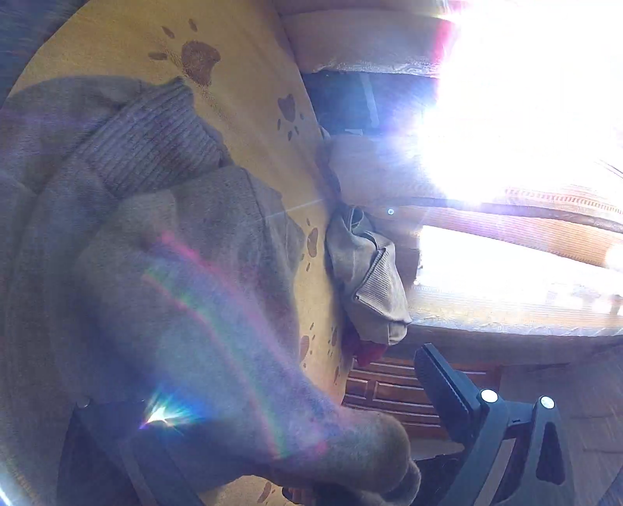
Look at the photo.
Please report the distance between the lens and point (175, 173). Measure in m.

about 0.090 metres

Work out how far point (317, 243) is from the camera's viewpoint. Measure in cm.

about 32.4 centimetres

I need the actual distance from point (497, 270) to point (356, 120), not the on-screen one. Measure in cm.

about 58.1 centimetres

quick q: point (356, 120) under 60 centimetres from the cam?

yes

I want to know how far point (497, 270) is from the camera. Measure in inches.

about 21.6 inches

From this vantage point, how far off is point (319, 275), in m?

about 0.342 metres

